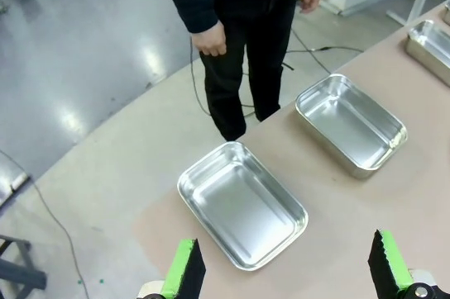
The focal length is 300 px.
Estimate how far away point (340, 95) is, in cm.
56.7
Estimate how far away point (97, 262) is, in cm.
128.9
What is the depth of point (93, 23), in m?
2.13
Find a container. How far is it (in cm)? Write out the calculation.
Pixel: (361, 134)
Edges: (313, 85), (387, 159)
Size in the image = √((387 − 313)² + (159 − 85)²) = 105 px
Physical size ≈ 18.8 cm
Depth = focal length × physical size / size in the image = 300 × 18.8 / 105 = 53.7 cm
